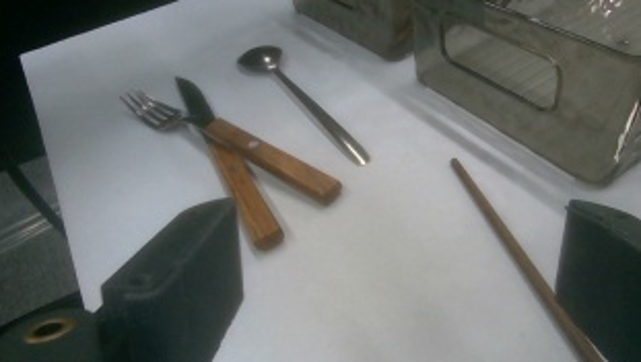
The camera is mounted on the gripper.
I want the depth gap: how far behind the surface at [423, 315] is the surface at [161, 25], in centimeters? Answer: 26.8 centimetres.
The surface at [598, 1] is how far from the camera, in centimeters? Answer: 34.5 centimetres.
So how much further back is the surface at [454, 116] than the surface at [545, 177], then, in centimeters? Answer: 5.1 centimetres.
What's the z-distance of the surface at [398, 138] from the camera, in centimeters? Answer: 27.7 centimetres.
In this photo, does the surface at [497, 344] lie less than 10 centimetres from the point the shot was taken from? (Y/N) Answer: N.
What is the Euclidean distance between the surface at [161, 25] and the surface at [598, 1], in centimeters? Answer: 39.6 centimetres.
